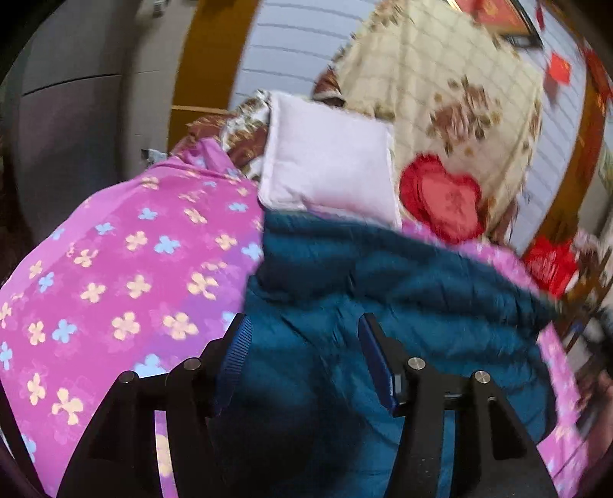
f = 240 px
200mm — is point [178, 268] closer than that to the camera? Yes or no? no
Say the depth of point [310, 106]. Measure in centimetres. 59.1cm
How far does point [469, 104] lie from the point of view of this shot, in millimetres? 590mm
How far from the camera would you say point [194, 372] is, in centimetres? 6.7cm
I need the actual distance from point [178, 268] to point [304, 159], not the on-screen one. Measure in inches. 15.5in
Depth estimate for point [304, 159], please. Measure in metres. 0.546m
